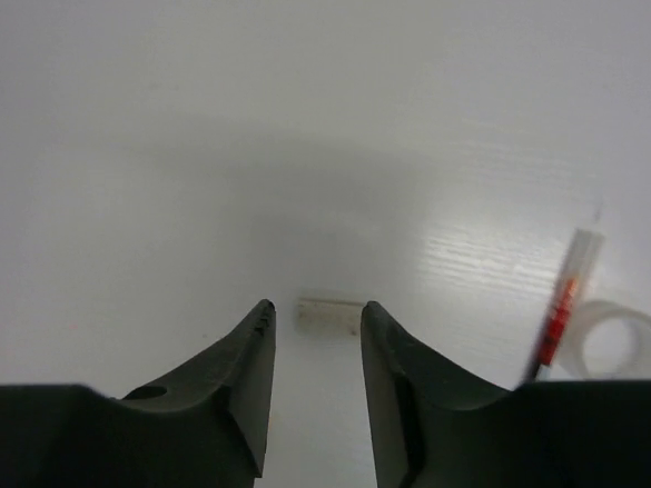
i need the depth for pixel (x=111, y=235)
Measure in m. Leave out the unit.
0.305
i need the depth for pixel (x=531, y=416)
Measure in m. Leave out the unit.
0.036
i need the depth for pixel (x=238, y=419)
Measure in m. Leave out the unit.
0.082
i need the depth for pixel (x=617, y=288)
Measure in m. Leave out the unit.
0.257
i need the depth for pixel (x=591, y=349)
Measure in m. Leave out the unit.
0.261
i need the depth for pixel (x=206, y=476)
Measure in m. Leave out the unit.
0.063
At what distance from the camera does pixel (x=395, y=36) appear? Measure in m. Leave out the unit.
0.270
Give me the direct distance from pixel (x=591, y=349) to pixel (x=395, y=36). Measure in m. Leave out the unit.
0.225
